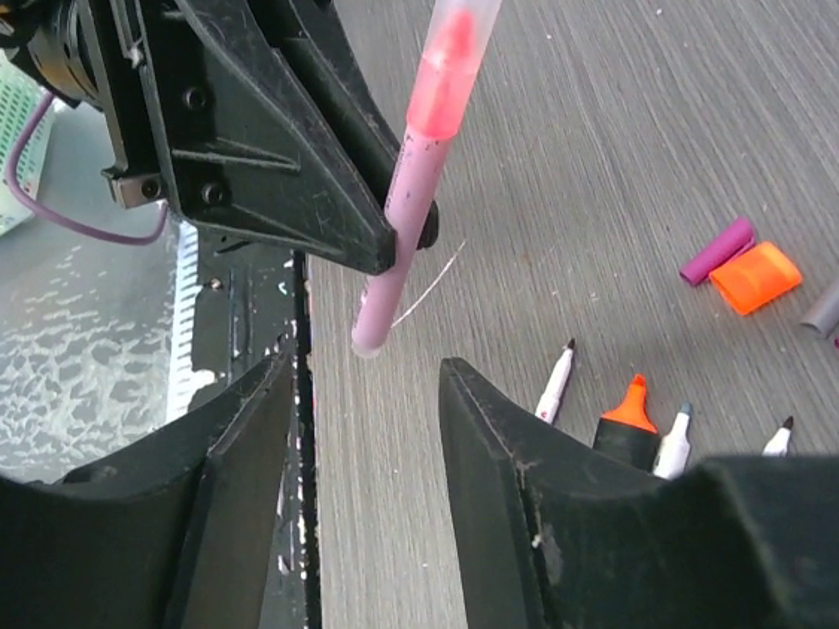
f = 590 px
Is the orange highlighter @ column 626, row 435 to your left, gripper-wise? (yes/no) No
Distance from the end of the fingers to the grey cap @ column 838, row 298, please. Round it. Something like 10 in.
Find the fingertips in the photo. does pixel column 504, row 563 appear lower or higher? In the photo, pixel column 504, row 563 appears lower than the fingertips.
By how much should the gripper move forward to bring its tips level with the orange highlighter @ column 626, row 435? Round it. About 2 in along the axis.
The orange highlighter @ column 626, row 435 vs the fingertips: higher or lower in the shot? The orange highlighter @ column 626, row 435 is lower in the shot.
